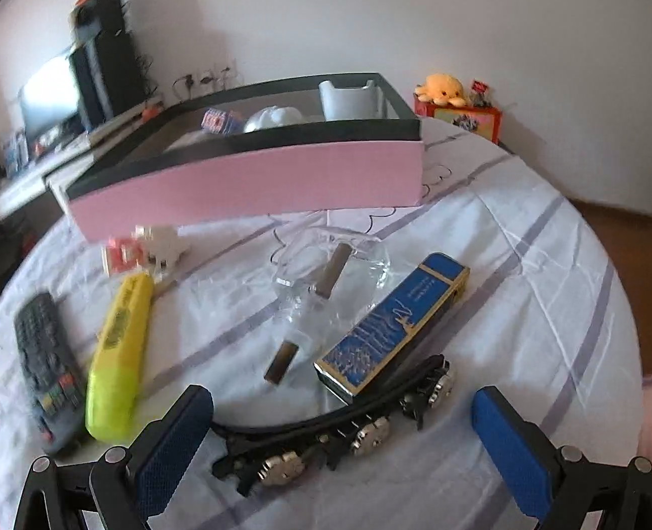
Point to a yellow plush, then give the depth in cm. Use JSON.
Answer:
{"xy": [457, 103], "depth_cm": 95.4}

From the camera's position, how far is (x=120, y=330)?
12.5cm

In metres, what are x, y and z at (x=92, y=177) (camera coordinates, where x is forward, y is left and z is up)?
(0.182, 0.179, 0.073)

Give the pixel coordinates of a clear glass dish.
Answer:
(331, 269)

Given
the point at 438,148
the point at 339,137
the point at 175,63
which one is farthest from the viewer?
the point at 175,63

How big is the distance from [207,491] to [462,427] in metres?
0.09

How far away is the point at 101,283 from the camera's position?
0.564ft

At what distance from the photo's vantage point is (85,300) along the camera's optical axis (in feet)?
0.53

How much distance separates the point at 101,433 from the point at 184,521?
2.02 inches

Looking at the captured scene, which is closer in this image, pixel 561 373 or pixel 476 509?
pixel 476 509

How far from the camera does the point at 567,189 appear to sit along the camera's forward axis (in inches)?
52.54

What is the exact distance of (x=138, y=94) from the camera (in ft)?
3.22

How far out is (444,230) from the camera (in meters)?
0.17

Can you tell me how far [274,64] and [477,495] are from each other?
136.7cm

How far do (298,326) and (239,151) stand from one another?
11.7cm

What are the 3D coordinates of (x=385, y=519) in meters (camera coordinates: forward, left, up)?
(0.069, -0.017, -0.076)

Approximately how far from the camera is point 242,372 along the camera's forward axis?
11.7 cm

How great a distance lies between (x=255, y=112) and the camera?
0.36 meters

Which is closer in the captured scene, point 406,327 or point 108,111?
point 406,327
